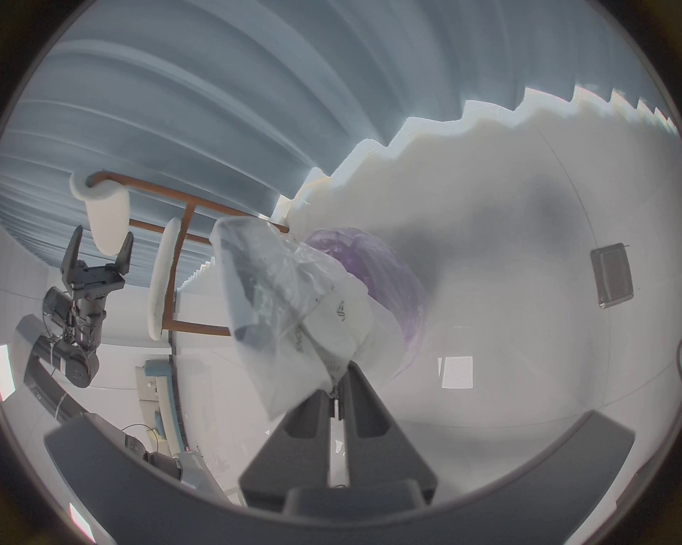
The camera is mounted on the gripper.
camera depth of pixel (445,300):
35.8 cm
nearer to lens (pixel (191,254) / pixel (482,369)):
pixel (482,369)
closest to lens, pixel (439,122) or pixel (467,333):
pixel (467,333)
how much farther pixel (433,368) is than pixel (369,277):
13.1 cm
